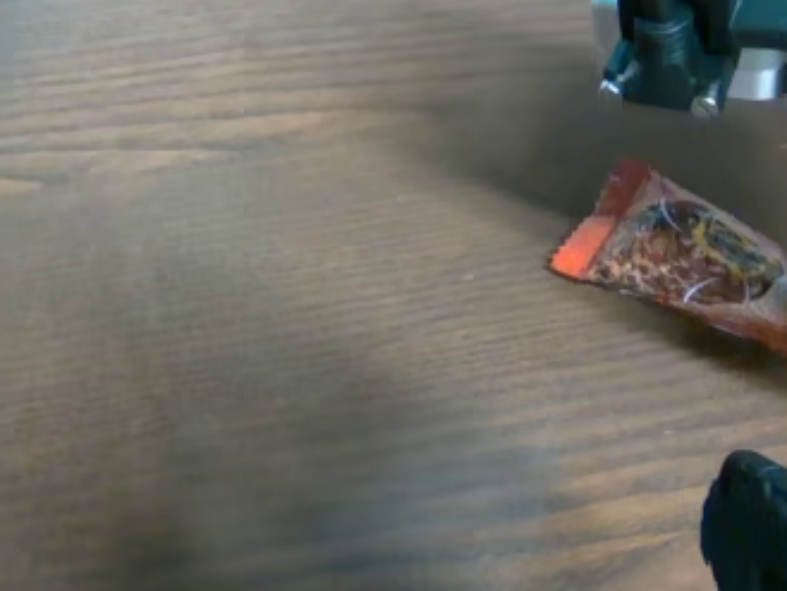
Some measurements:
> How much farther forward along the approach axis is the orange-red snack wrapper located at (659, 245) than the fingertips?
approximately 155 mm
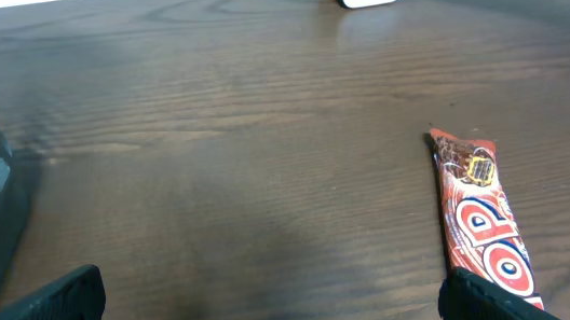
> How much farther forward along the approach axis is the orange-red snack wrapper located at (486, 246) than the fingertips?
approximately 100 mm
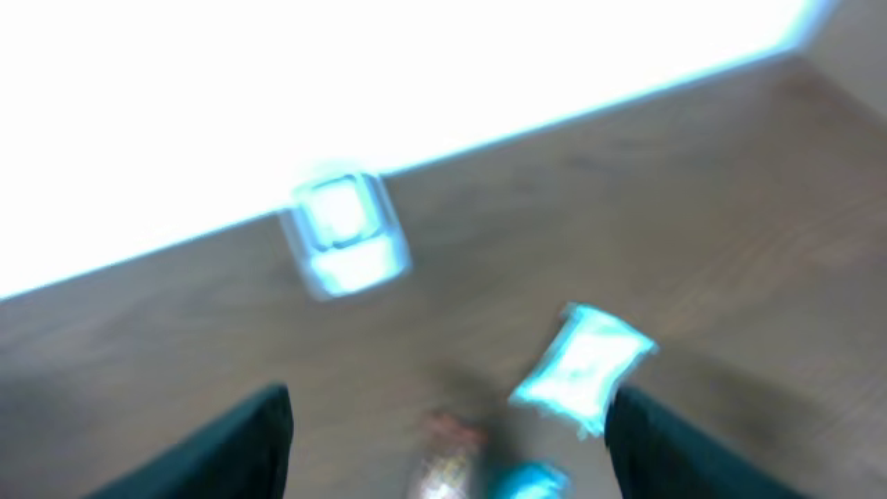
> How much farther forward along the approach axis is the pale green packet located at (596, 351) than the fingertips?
approximately 324 mm
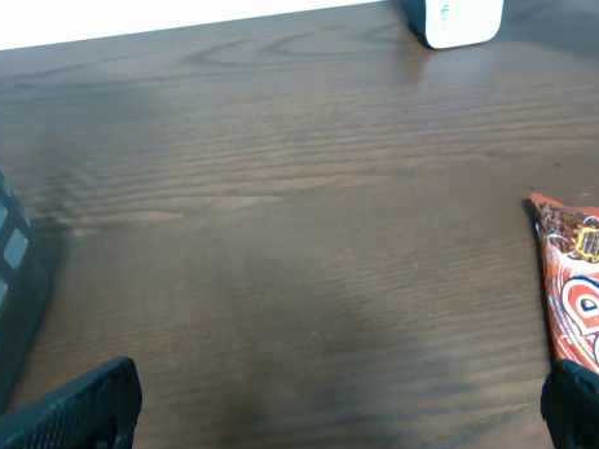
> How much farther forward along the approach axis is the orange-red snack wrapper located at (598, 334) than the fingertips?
approximately 101 mm
